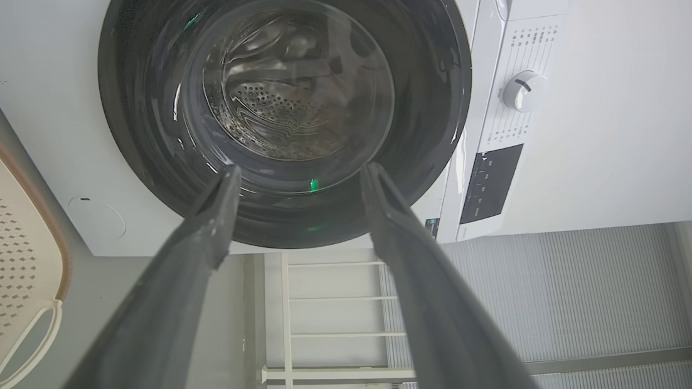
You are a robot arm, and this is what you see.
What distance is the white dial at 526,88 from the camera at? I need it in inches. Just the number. 16.5
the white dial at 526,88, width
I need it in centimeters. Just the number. 5.4
